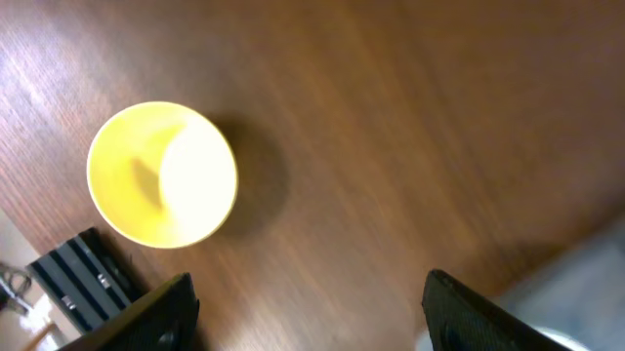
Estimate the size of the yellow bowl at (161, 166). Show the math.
Real size ≈ 12.2 cm
Edges: (87, 175), (236, 175)
Apparent size = 236 - 87 = 149 px
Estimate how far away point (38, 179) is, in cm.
29.4
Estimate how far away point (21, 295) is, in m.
1.18
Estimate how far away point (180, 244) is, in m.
0.27
